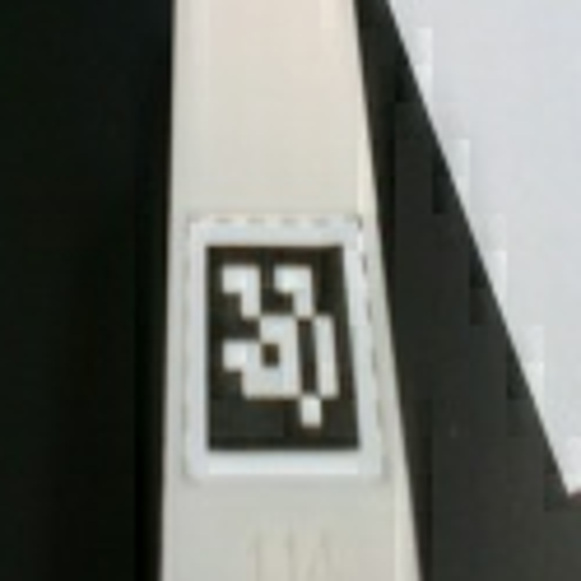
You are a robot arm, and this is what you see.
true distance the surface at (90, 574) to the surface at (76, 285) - 3.4cm
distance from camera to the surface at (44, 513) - 11.7cm
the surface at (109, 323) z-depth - 13.3cm
